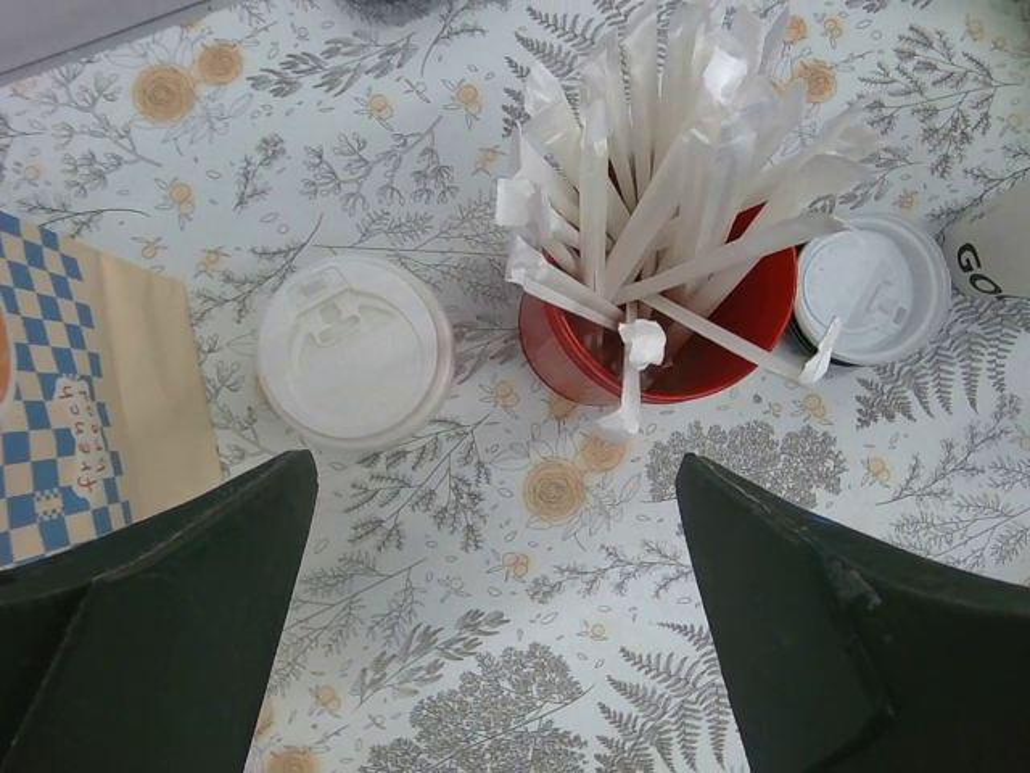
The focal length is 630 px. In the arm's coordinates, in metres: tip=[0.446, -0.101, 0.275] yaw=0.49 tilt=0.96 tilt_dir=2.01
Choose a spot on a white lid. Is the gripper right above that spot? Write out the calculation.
White lid: at (356, 338)
Going straight down, the gripper lands at: (476, 453)
Gap right in the image ≈ -0.055 m
Gap up in the image ≈ 0.052 m
Image right, in the arm's axes = (cos(yaw), sin(yaw)) = (cos(0.49), sin(0.49)) = (0.882, 0.471)
Image up, in the arm's axes = (-sin(yaw), cos(yaw)) = (-0.471, 0.882)
Move = gap right × image right + gap up × image up = -0.055 × (0.882, 0.471) + 0.052 × (-0.471, 0.882) = (-0.073, 0.020) m
New position = tip + move = (0.446, -0.101) + (-0.073, 0.020) = (0.373, -0.081) m
Distance to move = √((-0.073)² + 0.020²) = 0.076 m
Lined up (within 0.02 m)? 0.076 ≥ 0.02, so no
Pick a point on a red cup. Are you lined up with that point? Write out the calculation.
Red cup: at (757, 310)
Going straight down, the gripper lands at: (476, 453)
Gap right in the image ≈ 0.120 m
Gap up in the image ≈ 0.065 m
Image right, in the arm's axes = (cos(yaw), sin(yaw)) = (cos(0.49), sin(0.49)) = (0.882, 0.471)
Image up, in the arm's axes = (-sin(yaw), cos(yaw)) = (-0.471, 0.882)
Move = gap right × image right + gap up × image up = 0.120 × (0.882, 0.471) + 0.065 × (-0.471, 0.882) = (0.075, 0.114) m
New position = tip + move = (0.446, -0.101) + (0.075, 0.114) = (0.521, 0.013) m
Distance to move = √(0.075² + 0.114²) = 0.136 m
Lined up (within 0.02 m)? 0.136 ≥ 0.02, so no
